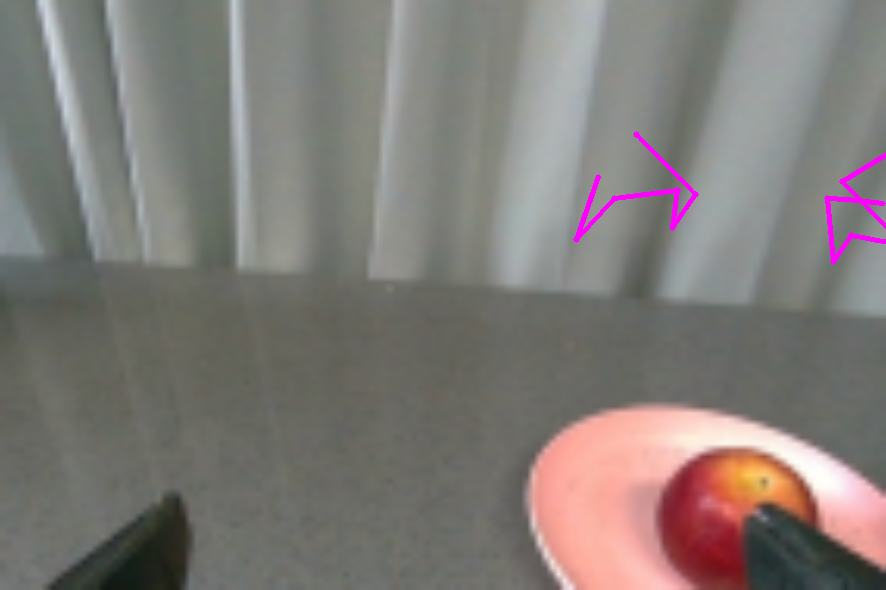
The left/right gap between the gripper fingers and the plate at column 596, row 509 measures 121 millimetres to the right.
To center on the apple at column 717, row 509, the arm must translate right.
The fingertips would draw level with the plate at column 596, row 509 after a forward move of 265 millimetres.
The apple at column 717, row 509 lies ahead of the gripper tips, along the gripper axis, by 200 millimetres.
